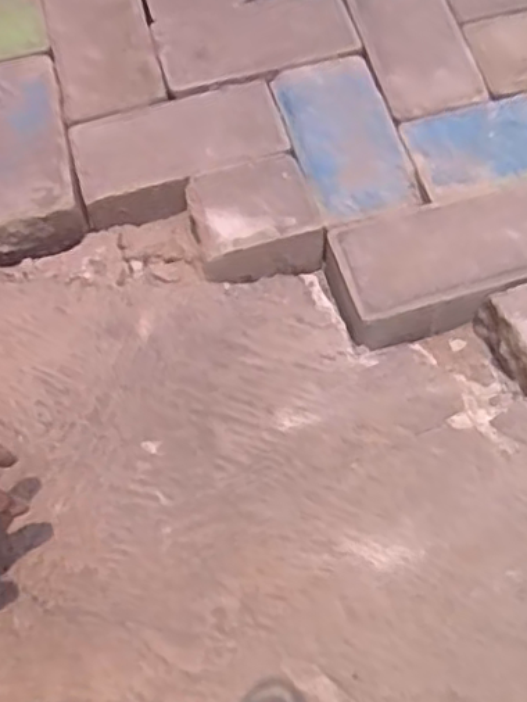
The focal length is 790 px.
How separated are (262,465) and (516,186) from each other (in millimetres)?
360

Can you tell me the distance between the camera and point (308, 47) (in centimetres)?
83.7

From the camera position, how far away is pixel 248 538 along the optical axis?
0.614 metres

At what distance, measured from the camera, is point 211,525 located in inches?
24.49

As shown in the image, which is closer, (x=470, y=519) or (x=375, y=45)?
(x=470, y=519)

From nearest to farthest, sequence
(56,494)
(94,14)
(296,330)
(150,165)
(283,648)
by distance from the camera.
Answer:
(283,648) → (56,494) → (296,330) → (150,165) → (94,14)

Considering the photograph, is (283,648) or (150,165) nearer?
(283,648)

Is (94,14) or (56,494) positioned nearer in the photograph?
(56,494)

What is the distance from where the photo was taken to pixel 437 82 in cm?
79.8

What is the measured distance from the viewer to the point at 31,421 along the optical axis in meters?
0.668

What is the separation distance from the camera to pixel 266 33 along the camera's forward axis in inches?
33.36

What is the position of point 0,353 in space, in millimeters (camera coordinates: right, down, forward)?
(-224, 3, 689)

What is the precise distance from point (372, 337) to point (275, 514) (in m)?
0.190

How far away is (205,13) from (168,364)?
1.334 feet

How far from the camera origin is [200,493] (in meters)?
0.637

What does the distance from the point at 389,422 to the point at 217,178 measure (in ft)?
0.976

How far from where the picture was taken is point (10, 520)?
62.4 cm

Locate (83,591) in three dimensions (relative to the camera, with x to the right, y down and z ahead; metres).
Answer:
(-0.137, 0.184, 0.598)

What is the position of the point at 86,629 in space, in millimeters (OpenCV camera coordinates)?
(-132, 208, 585)

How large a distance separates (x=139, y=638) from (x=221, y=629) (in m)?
0.061

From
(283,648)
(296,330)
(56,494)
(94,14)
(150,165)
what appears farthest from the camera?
(94,14)

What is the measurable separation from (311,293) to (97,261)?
214 mm

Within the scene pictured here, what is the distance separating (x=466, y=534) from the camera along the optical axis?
0.604m
